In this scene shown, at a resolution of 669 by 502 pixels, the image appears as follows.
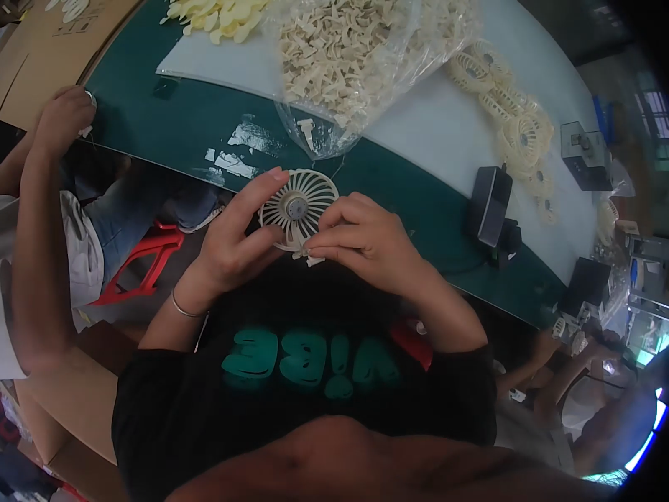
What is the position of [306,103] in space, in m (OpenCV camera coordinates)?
(-0.034, -0.209, 0.320)

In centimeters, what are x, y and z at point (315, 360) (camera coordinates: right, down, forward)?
(-1.8, 11.3, 24.8)

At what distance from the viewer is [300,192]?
0.908 ft

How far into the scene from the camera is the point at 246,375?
216 millimetres

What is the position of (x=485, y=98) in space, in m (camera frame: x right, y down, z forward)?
(0.281, -0.267, 0.341)

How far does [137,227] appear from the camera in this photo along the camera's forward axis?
1.518 feet

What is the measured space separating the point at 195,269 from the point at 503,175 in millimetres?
477

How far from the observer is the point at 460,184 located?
395 millimetres

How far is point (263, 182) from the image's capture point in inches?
8.73

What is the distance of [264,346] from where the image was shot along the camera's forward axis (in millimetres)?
244

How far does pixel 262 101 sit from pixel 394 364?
0.380m

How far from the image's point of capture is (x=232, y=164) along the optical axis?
31.8 centimetres

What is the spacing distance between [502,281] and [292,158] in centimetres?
44.4

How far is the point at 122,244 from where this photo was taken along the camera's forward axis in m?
0.450

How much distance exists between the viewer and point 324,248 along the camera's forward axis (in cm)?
25.6
